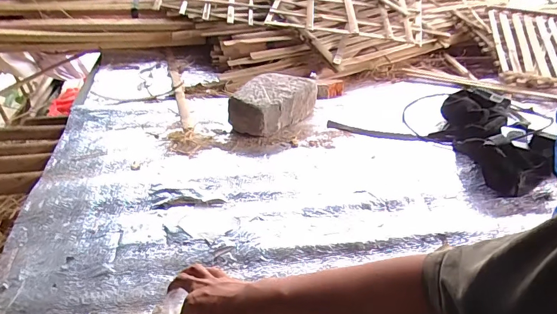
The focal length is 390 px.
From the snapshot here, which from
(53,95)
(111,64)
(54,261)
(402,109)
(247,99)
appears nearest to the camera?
(54,261)

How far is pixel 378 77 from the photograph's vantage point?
4.323 ft

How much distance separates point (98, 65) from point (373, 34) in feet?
3.144

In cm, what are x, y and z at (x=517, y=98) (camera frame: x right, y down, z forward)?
(70.7, -17.4, 115.1)

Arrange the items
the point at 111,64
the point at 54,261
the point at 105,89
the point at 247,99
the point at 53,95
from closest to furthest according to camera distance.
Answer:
the point at 54,261
the point at 247,99
the point at 105,89
the point at 111,64
the point at 53,95

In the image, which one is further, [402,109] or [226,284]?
[402,109]

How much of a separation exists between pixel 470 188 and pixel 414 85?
0.529 metres

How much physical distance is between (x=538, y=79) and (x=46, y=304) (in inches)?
53.29

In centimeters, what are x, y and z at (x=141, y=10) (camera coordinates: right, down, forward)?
(-51.8, -55.4, 147.2)

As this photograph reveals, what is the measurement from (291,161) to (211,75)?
0.578m

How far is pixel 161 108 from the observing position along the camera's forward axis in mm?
1107

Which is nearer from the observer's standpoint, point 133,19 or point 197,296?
point 197,296

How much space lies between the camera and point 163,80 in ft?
4.212

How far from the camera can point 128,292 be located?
61.7cm

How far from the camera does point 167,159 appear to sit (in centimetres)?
90.1

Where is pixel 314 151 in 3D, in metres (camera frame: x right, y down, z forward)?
(0.086, -0.012, 0.924)

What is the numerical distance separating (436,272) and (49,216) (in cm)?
70.1

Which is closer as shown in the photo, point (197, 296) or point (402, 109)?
point (197, 296)

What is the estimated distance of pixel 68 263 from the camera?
0.651 m

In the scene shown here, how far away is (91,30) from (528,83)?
1.472 meters

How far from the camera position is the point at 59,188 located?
81.3 centimetres

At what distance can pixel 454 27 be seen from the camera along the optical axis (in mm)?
1472

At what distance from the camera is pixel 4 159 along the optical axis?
36.15 inches
